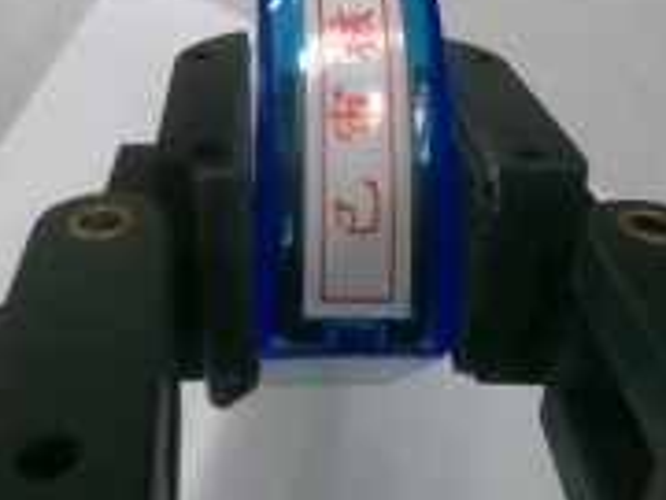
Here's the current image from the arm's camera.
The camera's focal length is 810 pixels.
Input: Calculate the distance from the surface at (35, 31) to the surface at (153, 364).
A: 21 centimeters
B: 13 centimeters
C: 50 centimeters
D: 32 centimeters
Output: B: 13 centimeters
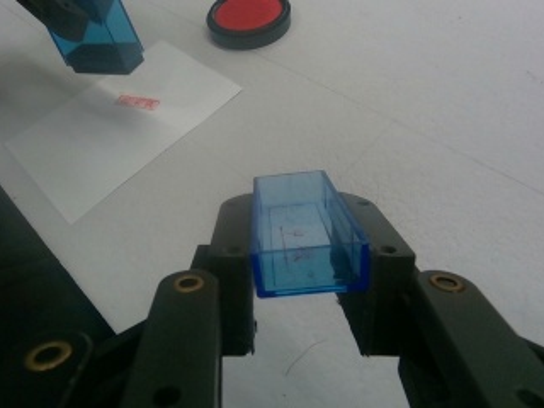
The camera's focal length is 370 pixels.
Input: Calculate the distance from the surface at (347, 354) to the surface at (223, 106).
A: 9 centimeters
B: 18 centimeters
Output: B: 18 centimeters
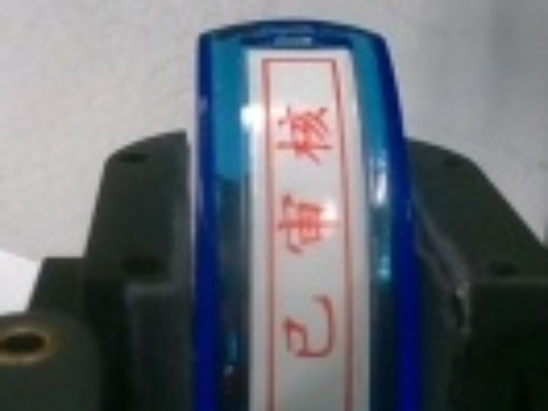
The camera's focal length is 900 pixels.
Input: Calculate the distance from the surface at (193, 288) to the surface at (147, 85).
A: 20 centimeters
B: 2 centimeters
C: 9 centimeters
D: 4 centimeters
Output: A: 20 centimeters
